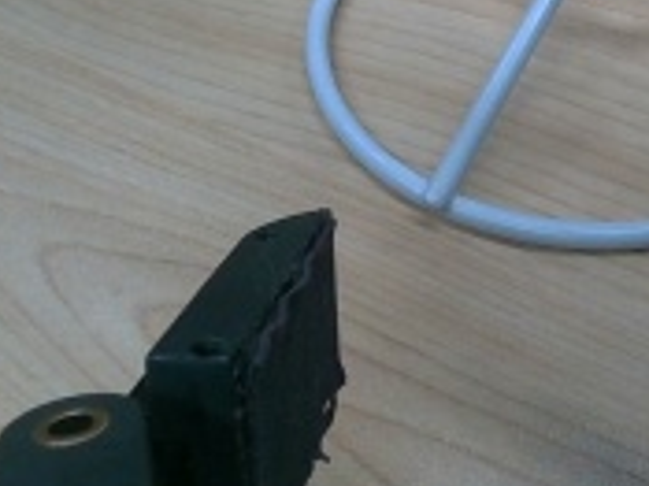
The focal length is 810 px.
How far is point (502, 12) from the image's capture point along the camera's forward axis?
7.79 inches

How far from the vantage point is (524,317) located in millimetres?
147

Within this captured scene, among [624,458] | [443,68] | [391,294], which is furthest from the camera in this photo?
[443,68]

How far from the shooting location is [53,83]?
0.690 ft

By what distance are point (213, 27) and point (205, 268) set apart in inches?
2.97

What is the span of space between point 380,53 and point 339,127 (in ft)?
0.10

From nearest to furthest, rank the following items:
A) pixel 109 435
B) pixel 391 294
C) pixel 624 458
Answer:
pixel 109 435, pixel 624 458, pixel 391 294

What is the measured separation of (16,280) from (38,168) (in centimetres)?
3.0

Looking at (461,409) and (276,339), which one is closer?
(276,339)

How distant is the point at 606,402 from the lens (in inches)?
5.27

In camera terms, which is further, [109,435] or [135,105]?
[135,105]

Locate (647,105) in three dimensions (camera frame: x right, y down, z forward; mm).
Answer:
(72, -31, 171)

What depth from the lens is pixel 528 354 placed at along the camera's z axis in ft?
0.47

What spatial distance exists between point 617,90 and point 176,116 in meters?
0.10

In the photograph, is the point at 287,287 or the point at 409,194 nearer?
the point at 287,287

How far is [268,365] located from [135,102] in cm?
13.9

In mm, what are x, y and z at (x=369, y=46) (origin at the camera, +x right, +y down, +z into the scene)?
(11, -48, 199)

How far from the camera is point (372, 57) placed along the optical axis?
196 millimetres

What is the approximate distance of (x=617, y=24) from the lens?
0.19 metres

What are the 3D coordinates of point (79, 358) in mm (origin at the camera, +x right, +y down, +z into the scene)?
(-44, 21, 161)

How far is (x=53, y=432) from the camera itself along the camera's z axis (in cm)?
7.2

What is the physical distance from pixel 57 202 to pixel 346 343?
0.244 ft

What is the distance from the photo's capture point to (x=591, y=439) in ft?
0.43
